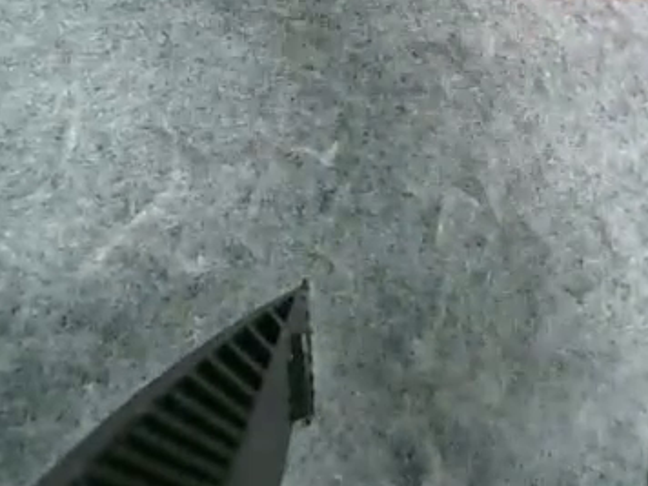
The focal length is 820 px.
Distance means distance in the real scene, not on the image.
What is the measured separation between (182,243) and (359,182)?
5.1cm

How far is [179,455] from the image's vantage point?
0.318 ft

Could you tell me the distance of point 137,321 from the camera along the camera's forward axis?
0.19m

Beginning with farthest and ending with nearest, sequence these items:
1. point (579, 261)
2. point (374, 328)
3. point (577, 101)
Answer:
1. point (577, 101)
2. point (579, 261)
3. point (374, 328)

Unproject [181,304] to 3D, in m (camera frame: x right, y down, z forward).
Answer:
(-0.033, 0.014, 0.192)

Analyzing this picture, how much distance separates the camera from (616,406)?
0.21m

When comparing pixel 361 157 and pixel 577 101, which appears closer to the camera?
pixel 361 157

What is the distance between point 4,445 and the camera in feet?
0.56

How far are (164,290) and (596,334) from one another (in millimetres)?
114

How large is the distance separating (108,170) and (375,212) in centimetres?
6.8

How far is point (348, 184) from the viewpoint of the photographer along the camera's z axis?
0.22m

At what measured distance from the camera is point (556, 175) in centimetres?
24.1

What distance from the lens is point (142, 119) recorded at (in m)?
0.21

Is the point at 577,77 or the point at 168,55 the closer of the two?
the point at 168,55

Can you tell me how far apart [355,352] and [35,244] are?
7.7 cm

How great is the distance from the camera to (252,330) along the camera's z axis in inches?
4.70

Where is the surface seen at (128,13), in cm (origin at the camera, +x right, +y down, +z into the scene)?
(-5.3, -6.2, 22.1)

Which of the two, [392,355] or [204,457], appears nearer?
[204,457]

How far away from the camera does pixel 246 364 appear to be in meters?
0.11

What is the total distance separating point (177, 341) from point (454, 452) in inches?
2.72

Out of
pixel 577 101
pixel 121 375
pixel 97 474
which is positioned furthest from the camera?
pixel 577 101

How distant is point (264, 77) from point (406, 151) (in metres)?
0.04

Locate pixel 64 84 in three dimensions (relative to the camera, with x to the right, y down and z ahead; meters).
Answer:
(-0.065, -0.040, 0.207)
